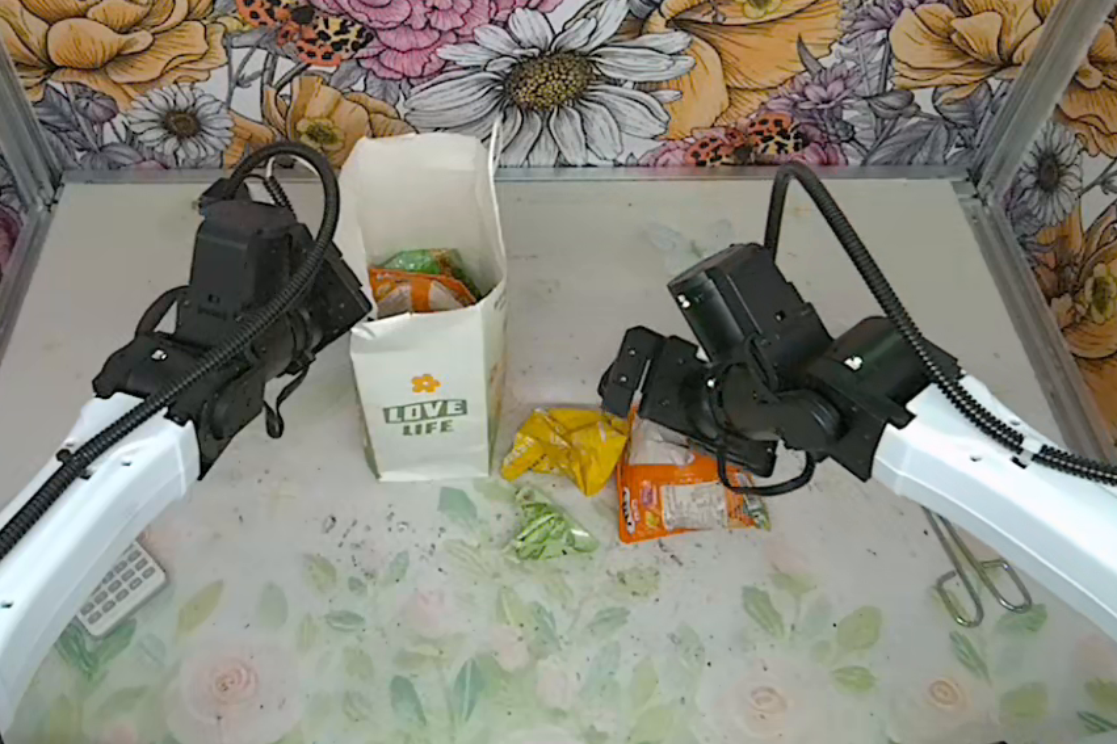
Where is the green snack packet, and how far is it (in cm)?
(442, 261), 98.3 cm
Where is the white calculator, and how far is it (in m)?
(137, 575), 0.896 m
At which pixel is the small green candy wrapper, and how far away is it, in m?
(544, 530), 0.895 m
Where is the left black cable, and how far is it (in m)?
(334, 238), 0.625 m
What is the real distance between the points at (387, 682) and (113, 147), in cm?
74.4
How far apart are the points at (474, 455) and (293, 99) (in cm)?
50.5
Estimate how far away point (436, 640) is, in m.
0.877
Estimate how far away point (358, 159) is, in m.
0.927
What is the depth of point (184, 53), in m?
1.135
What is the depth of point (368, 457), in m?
0.959
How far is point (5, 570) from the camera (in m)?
0.469
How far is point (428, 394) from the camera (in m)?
0.865
